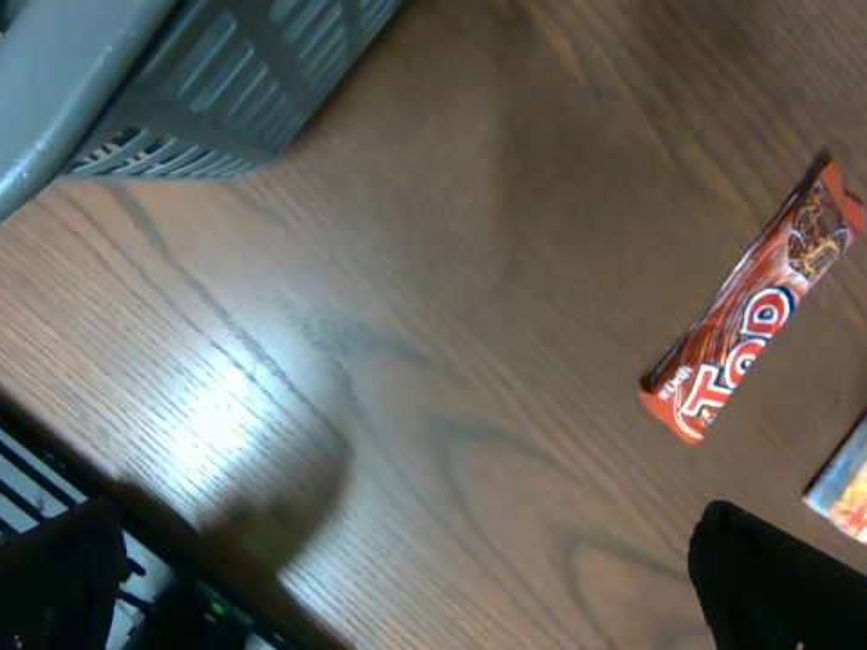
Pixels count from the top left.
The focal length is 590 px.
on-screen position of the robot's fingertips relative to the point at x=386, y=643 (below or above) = Above.
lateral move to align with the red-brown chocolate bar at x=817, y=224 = 10 in right.
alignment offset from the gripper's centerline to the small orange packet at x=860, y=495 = 11 in right; 7 in down.
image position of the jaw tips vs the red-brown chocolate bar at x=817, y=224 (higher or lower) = Lower.
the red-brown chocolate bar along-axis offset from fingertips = 11 in.
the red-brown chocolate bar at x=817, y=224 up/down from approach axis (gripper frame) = 1 in down.
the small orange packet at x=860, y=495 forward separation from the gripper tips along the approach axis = 8 in.
